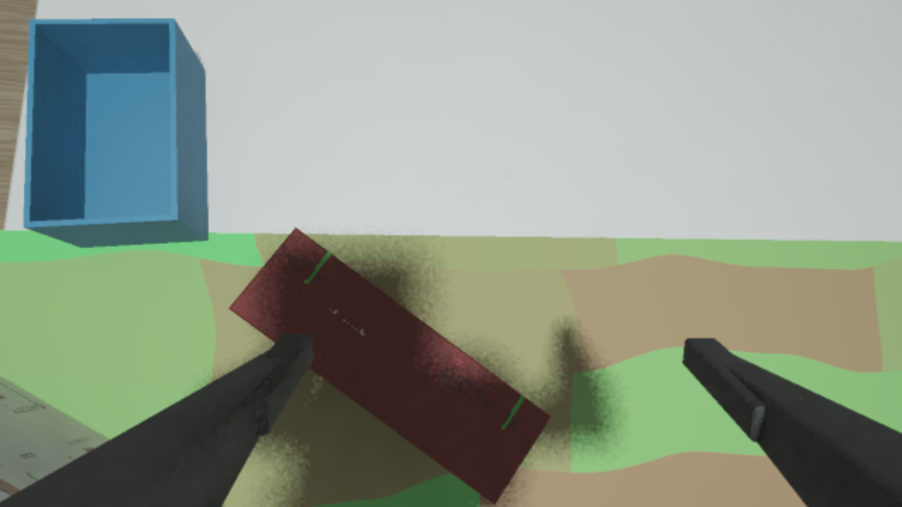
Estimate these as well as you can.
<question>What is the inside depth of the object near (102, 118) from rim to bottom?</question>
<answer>1.7 in</answer>
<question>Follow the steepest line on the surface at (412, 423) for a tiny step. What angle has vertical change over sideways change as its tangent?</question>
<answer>0°</answer>
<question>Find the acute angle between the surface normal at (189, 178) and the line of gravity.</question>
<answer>90°</answer>
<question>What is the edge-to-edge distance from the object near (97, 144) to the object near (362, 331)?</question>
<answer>1.8 in</answer>
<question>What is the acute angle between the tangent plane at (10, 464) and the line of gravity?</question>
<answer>0°</answer>
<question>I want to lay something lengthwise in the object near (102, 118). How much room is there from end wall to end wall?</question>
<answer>3.3 in</answer>
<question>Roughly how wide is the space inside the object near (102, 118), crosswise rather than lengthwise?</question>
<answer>2.1 in</answer>
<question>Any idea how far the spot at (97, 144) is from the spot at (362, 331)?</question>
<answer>7.0 in</answer>
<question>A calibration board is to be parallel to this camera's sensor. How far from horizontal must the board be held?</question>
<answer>12°</answer>
